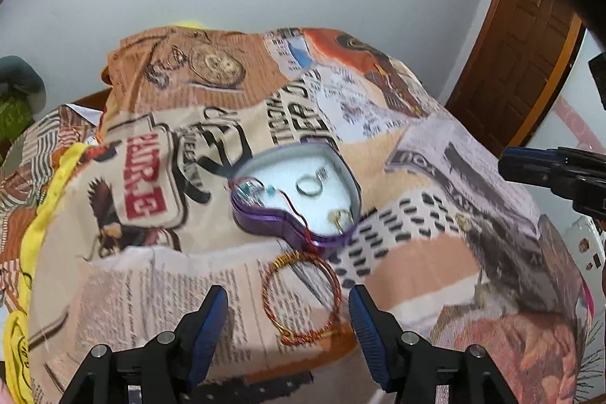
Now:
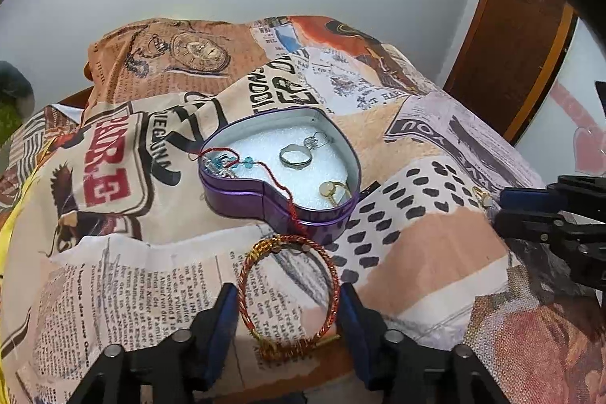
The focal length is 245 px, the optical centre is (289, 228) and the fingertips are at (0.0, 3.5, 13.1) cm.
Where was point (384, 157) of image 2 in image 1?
[382, 186]
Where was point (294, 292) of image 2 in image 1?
[305, 295]
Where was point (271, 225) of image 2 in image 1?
[288, 242]
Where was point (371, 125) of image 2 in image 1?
[374, 155]
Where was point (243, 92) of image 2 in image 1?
[263, 118]
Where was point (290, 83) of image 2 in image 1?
[303, 108]
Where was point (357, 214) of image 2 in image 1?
[356, 234]
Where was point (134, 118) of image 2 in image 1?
[163, 136]
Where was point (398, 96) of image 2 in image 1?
[400, 125]
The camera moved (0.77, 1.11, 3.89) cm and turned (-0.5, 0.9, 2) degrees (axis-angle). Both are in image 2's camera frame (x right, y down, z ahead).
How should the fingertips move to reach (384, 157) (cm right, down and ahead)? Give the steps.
Same point in image 1: (382, 186)
Lens distortion: too large to triangulate
Estimated depth ~ 17.2 cm
Right of the camera ~ 7.3 cm
Down from the camera ~ -5.4 cm
Offset = (right, down, depth) - fingertips = (7.3, -5.4, 17.2) - (0.0, 3.5, 13.1) = (7.3, -8.9, 4.1) cm
Would closing now pinch that exact spot? no
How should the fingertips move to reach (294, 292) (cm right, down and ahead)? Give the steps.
Same point in image 1: (305, 295)
Lens distortion: small
Without the rotation = (305, 295) rotated by (0.5, -0.9, -2) degrees = (303, 292)
Parallax in x = 303 - 294 = 9 px, too small to triangulate
Estimated depth ~ 12.3 cm
Right of the camera = (x - centre x) * depth / focal length = (294 - 289) * 12.3 / 245 = 0.3 cm
Down from the camera = (y - centre y) * depth / focal length = (292 - 228) * 12.3 / 245 = 3.2 cm
Offset = (right, down, depth) - fingertips = (0.3, 3.2, 12.3) - (0.0, 3.5, 13.1) = (0.3, -0.3, -0.8) cm
Would closing now pinch that exact spot? yes
